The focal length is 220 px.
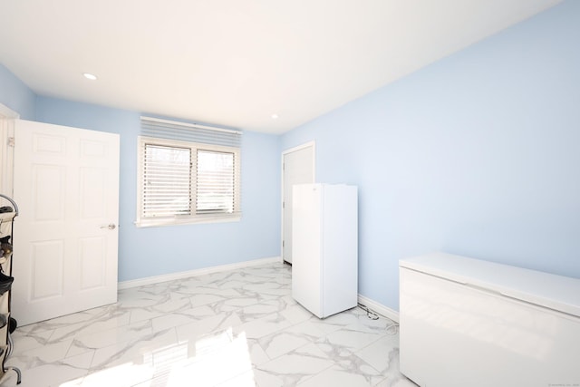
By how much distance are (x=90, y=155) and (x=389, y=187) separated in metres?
3.43

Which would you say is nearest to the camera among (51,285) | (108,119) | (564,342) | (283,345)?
(564,342)

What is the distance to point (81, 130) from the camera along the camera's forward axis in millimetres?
2539

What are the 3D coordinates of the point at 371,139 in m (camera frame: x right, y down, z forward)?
(0.96, -0.64, 2.63)

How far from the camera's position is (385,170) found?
2.45m

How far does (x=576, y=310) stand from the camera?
3.18 ft

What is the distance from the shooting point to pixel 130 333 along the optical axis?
2.10 m

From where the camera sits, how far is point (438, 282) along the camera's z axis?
1.44m

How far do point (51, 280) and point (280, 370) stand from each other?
260 cm

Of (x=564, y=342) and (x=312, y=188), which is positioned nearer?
(x=564, y=342)

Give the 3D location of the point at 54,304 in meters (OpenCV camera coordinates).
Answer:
(-2.50, 1.18, 2.37)

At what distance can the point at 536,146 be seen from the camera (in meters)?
1.47

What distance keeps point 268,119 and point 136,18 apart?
6.95 feet

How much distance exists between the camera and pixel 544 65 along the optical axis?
146cm

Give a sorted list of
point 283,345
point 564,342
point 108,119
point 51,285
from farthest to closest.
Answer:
point 108,119, point 51,285, point 283,345, point 564,342

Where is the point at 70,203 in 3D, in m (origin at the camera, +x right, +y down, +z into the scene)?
(-2.45, 0.11, 2.48)

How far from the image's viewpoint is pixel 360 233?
272 centimetres

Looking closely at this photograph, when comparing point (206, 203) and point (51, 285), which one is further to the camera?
point (206, 203)

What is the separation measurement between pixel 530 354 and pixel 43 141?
13.8ft

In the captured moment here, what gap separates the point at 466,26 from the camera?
160 cm

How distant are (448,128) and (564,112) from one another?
643 mm

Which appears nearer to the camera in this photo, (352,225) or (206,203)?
(352,225)

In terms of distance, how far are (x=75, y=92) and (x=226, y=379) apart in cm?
345
